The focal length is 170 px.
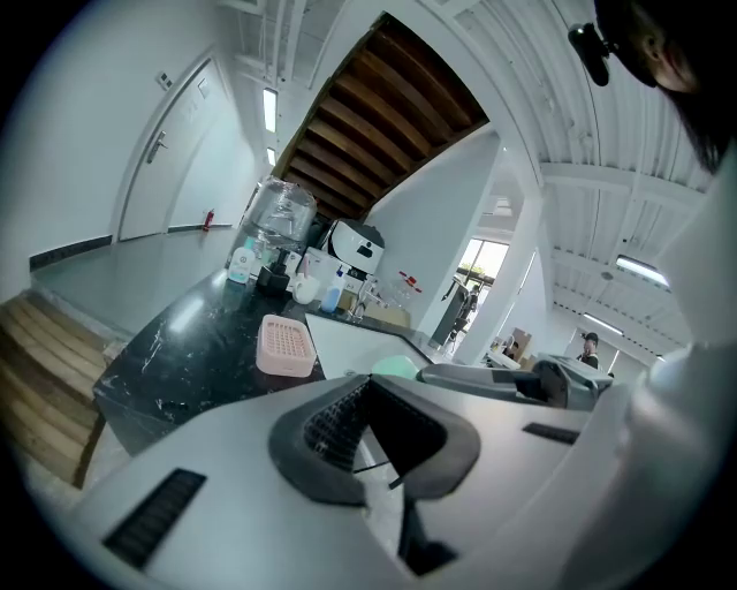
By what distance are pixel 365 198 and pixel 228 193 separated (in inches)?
107.15

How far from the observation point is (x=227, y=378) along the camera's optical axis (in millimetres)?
163

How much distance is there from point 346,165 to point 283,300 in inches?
77.42

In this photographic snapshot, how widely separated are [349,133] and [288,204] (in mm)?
1016

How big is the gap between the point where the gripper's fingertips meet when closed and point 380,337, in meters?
0.528

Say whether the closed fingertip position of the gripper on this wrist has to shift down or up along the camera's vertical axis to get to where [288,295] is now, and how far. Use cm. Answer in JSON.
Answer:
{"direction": "up", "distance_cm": 4.6}

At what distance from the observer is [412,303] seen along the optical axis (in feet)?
4.329

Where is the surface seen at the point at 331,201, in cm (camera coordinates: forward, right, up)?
(222.2, -52.8, 128.5)

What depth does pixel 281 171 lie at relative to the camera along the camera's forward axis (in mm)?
1671

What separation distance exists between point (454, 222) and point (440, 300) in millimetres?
619

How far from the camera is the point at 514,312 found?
456.4cm

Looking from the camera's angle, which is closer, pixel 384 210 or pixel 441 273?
pixel 441 273

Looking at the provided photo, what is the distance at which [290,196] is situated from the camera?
3.893 feet

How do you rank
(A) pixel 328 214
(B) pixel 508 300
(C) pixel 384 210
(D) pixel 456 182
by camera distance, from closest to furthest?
(D) pixel 456 182 < (B) pixel 508 300 < (C) pixel 384 210 < (A) pixel 328 214

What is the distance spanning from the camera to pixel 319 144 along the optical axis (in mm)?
1513

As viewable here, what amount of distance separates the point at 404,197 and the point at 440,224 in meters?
0.728

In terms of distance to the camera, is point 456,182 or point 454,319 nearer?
point 456,182

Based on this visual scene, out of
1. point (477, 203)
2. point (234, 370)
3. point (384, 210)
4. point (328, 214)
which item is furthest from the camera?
point (328, 214)

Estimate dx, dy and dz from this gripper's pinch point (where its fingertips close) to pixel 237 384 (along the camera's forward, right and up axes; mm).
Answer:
(56, -166, -56)

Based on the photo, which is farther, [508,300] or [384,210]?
[384,210]

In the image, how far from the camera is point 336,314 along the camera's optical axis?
1.930ft

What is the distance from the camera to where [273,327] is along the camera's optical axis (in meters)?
0.271

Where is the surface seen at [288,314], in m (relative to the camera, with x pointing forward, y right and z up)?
(0.414, -0.203, -0.052)

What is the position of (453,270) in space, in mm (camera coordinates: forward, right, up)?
(1203, 620, 171)

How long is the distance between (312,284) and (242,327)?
10.46 inches

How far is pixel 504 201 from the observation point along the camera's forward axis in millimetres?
2870

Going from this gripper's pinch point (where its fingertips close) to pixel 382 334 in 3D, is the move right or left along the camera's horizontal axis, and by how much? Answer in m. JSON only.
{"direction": "right", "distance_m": 0.045}
